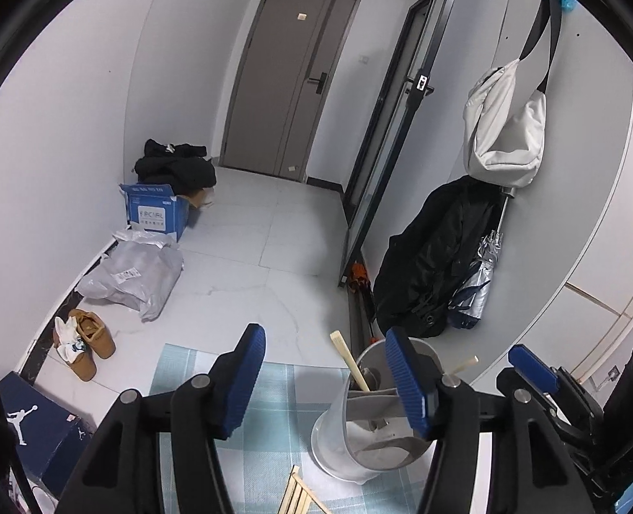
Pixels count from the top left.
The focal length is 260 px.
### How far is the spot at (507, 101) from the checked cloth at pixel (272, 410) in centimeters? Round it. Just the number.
69

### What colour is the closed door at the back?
Greyish brown

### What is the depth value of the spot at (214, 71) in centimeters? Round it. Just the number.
152

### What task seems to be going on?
Putting wooden sticks into a container

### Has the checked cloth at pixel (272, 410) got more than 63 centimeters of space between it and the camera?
No

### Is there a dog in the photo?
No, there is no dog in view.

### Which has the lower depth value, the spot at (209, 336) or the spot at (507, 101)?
spot at (507, 101)

